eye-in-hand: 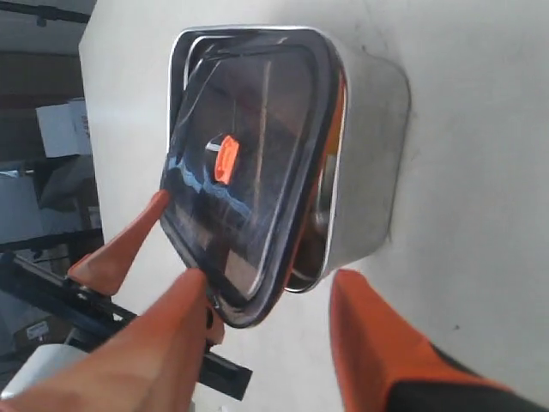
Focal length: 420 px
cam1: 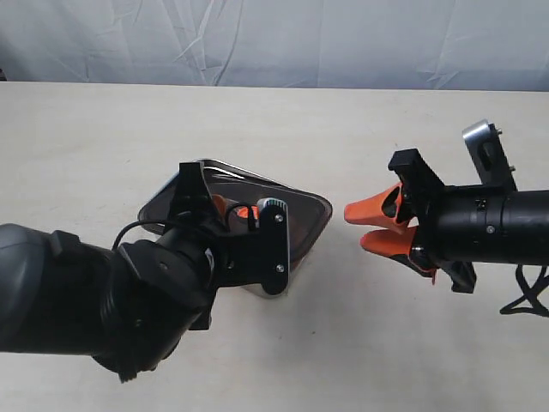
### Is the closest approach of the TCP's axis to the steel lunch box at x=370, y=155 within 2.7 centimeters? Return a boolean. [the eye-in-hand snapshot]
False

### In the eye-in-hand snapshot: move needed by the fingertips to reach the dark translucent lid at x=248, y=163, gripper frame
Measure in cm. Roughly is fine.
Left: 1 centimeter, then up: 0 centimeters, then forward: 12 centimeters

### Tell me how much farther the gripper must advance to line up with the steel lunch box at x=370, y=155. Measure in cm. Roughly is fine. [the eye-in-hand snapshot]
About 12 centimeters

